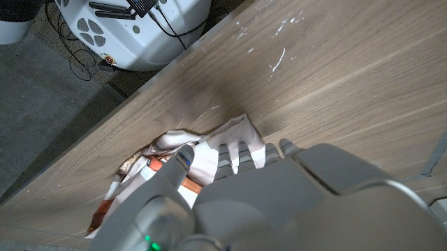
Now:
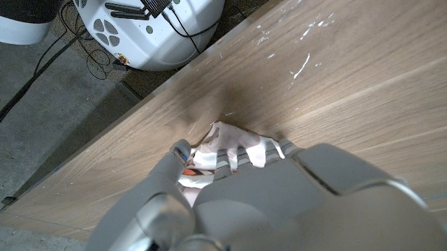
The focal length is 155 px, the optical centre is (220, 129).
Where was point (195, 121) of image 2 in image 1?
[183, 115]
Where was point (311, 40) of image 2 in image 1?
[285, 35]
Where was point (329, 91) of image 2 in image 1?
[305, 83]
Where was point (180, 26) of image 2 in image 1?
[167, 26]
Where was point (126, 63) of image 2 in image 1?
[112, 63]
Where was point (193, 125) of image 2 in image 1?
[181, 119]
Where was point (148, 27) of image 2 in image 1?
[135, 27]
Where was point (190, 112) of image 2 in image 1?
[177, 106]
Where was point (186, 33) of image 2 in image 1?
[173, 33]
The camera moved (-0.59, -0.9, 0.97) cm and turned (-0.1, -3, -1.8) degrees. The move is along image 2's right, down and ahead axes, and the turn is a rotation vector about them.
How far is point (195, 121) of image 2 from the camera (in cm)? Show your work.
In image 1: (183, 115)
Lens distortion: small
Without the rotation = (183, 115) rotated by (0.1, 3, 1.8) degrees = (192, 114)
Shift in y = 114 - 121 = -7 px, too small to triangulate
Estimated depth ~ 19.0 cm
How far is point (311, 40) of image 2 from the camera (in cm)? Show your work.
In image 1: (285, 35)
Lens distortion: small, but non-square pixels can throw off triangulation
Estimated depth ~ 12.6 cm
